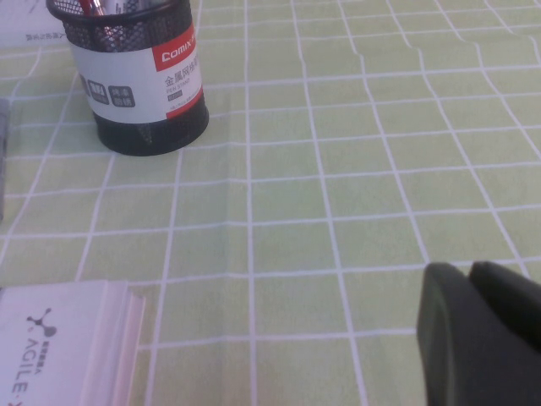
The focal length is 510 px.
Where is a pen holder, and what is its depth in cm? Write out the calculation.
Location: (136, 55)
Edges: (81, 81), (198, 60)
Size in the image = √((198 − 81)² + (81 − 60)²) = 119 px
True size ≈ 7.4 cm
Distance = focal length × true size / size in the image = 510 × 7.4 / 119 = 31.7 cm
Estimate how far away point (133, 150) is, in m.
0.348
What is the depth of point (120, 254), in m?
0.292
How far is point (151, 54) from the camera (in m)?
0.303
